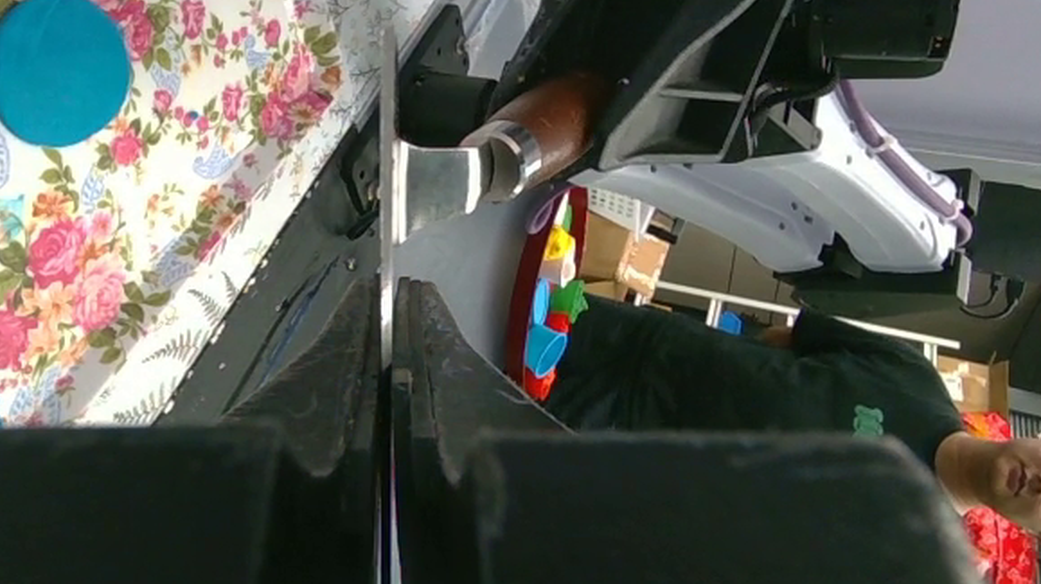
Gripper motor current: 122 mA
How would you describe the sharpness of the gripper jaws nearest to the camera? Somewhat blurred
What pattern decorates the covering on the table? Floral, with pink roses and leaves
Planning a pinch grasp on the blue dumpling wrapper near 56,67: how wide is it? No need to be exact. 6 centimetres
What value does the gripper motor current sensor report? 122 mA
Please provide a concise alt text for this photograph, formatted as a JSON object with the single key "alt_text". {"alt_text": "Wrist camera view of dark gripper jaws near a flat metal blade, with a covered table on one side and a person in dark clothing in the background."}
